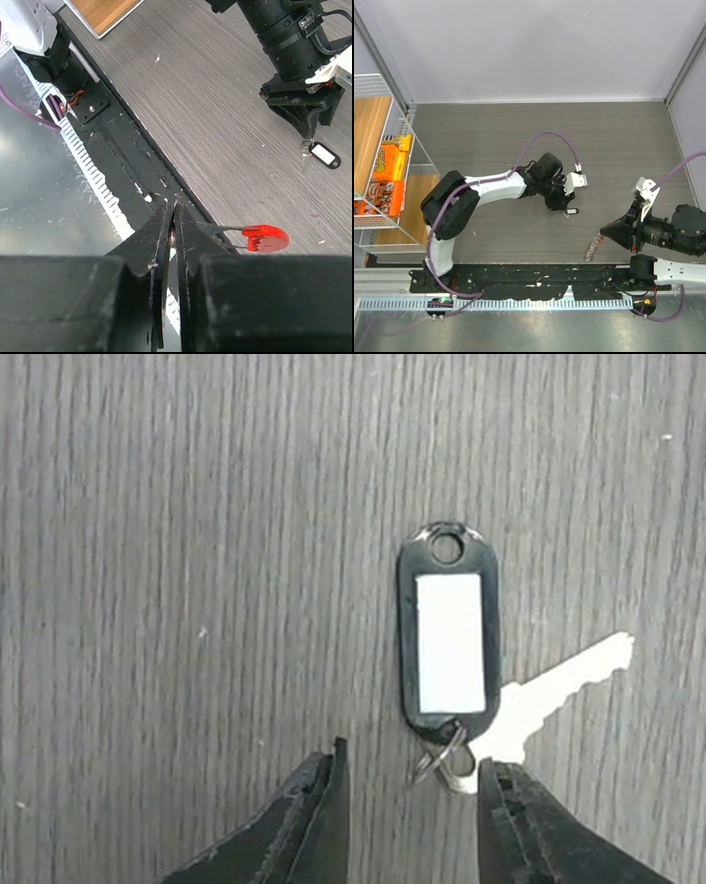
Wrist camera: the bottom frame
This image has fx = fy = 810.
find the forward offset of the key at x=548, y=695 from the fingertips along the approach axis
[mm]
I'd say 31 mm.

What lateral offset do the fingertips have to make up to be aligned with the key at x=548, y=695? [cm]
Roughly 2.9 cm to the right.

